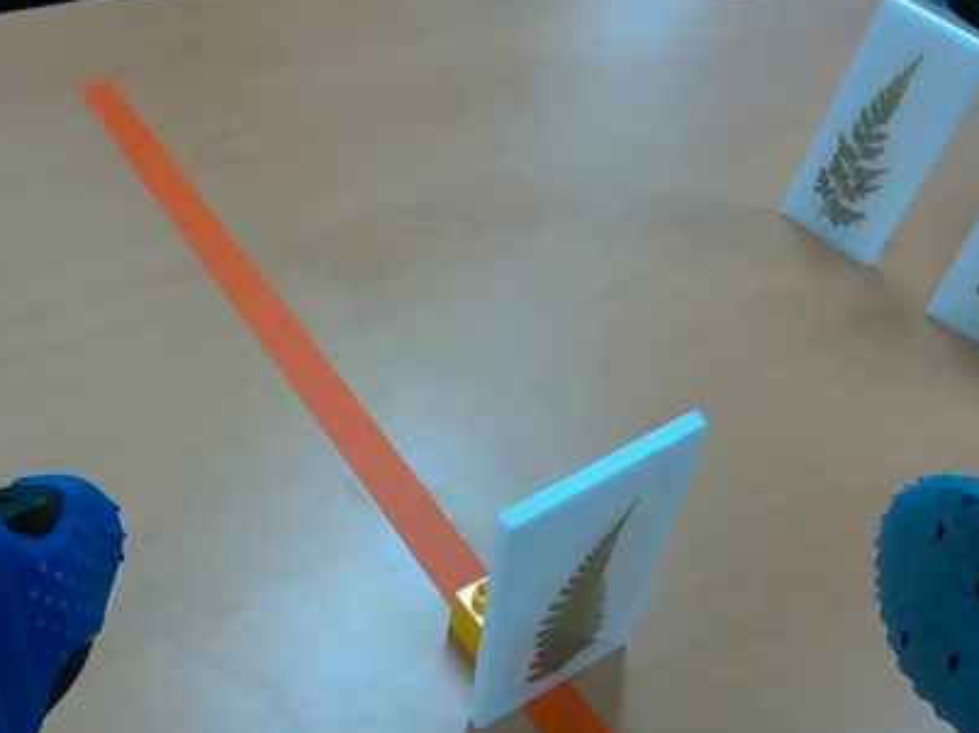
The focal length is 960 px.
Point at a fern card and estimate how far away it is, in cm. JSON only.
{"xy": [916, 71], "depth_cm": 42.1}
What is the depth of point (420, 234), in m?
0.46
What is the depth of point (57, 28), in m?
0.55
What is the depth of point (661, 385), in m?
0.41
